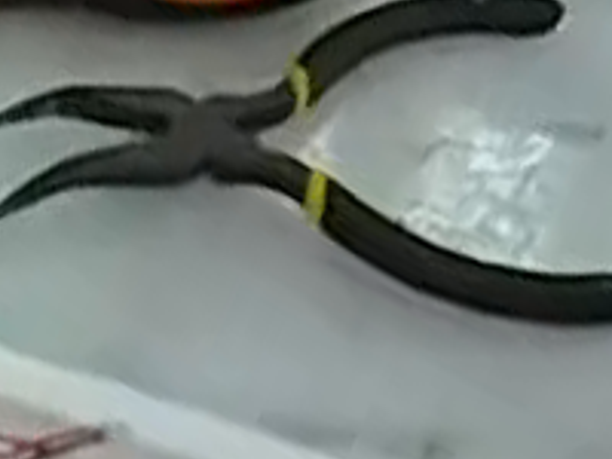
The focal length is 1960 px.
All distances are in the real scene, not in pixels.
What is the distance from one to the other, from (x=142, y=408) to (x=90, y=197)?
5.9 cm

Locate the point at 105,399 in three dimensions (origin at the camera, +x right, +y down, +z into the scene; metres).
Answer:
(-0.032, 0.027, 0.312)

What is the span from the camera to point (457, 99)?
0.394 m

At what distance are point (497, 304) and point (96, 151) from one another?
0.079 metres

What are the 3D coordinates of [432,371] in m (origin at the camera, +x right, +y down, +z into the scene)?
(0.022, 0.025, 0.352)

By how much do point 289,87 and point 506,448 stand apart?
0.081m

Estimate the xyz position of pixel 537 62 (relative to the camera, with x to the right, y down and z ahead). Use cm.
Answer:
(4.7, -3.4, 40.1)

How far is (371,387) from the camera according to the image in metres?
0.350

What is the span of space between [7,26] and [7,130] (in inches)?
0.90

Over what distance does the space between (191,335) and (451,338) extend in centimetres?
4.7

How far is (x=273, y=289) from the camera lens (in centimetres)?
35.5

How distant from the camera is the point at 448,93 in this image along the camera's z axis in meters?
0.394

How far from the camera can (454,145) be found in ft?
1.277

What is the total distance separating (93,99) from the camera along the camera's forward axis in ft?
1.203

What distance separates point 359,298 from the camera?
35.7 cm

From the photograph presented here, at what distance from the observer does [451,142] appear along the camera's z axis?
1.280ft

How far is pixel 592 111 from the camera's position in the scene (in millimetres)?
399
